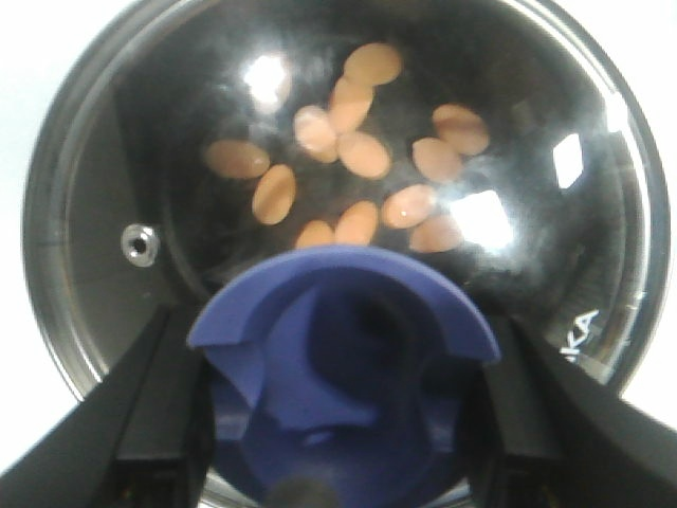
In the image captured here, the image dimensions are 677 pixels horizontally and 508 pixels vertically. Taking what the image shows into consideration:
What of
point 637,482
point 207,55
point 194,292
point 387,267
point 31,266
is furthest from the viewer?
point 194,292

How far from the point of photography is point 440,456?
95 millimetres

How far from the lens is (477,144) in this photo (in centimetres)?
23.0

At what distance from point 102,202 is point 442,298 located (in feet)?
0.45

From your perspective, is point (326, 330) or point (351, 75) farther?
point (351, 75)

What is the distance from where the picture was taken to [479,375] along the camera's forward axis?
9.3 cm

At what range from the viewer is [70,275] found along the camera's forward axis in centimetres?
16.1

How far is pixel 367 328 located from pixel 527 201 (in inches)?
6.40

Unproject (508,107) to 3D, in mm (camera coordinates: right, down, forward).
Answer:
(74, -54, 228)

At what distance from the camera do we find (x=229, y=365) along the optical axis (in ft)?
0.31

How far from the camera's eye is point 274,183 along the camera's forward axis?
0.23m

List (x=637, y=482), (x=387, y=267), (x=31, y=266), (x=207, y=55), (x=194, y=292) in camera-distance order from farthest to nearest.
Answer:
1. (x=194, y=292)
2. (x=207, y=55)
3. (x=31, y=266)
4. (x=387, y=267)
5. (x=637, y=482)

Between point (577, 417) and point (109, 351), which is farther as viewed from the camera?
point (109, 351)

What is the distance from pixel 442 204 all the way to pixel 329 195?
52 millimetres

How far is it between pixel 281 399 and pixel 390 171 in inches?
5.84

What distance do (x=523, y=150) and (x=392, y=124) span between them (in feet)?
0.20

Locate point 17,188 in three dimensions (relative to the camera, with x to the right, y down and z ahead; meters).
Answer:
(-0.144, -0.019, 0.234)

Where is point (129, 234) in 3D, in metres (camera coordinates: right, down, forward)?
(-0.082, 0.002, 0.203)

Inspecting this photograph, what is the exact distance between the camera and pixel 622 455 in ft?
0.22

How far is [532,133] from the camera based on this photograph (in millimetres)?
230

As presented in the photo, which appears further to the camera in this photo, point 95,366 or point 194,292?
point 194,292

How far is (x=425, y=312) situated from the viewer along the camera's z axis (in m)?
0.09

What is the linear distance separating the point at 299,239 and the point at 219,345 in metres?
0.15
